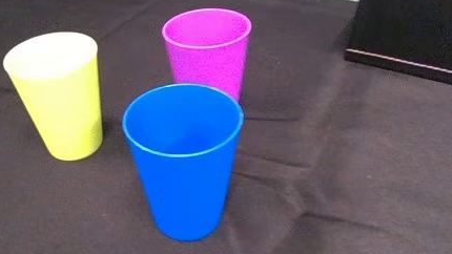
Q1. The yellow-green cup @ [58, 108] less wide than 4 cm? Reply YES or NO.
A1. NO.

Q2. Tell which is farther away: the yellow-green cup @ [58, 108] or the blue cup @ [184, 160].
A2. yellow-green cup

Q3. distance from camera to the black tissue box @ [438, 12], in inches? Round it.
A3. 13

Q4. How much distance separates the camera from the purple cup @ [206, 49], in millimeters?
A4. 277

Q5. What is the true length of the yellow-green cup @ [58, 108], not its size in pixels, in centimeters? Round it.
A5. 10

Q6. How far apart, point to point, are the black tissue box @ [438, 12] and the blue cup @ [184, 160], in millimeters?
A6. 282

